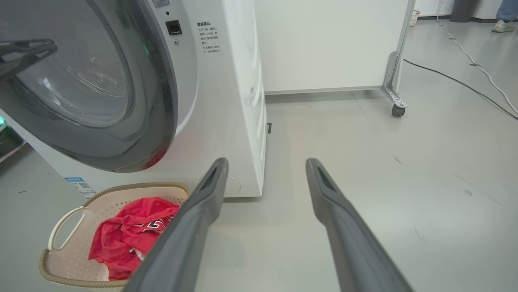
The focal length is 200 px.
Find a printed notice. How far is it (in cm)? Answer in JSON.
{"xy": [207, 29], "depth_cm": 29.7}
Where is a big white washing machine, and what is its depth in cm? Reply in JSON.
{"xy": [89, 79], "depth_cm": 40.6}
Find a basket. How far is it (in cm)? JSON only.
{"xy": [67, 269], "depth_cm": 37.3}
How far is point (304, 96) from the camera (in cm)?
107.9
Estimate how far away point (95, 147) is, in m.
0.408
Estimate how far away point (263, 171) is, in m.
0.614
